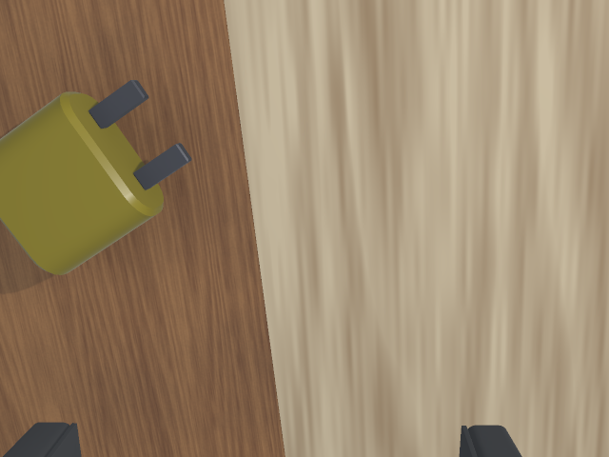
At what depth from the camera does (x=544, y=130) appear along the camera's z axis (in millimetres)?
174

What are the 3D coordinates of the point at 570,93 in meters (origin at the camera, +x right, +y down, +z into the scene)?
(0.080, -0.041, 0.170)

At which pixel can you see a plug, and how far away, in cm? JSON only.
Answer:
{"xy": [73, 178], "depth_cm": 17.0}

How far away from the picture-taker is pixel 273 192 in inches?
7.44

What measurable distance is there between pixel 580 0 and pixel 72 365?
20.7 centimetres

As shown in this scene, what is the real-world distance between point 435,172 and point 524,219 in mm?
33

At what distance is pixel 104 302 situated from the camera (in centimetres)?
20.5

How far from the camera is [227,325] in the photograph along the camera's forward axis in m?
0.202

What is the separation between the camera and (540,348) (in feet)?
0.627

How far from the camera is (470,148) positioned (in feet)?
0.583

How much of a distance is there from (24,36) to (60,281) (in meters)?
0.081

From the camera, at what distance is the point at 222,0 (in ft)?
0.575

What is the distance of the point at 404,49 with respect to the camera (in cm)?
17.3

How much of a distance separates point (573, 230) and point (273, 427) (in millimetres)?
124

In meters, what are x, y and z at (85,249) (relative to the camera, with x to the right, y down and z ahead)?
(-0.066, 0.006, 0.179)
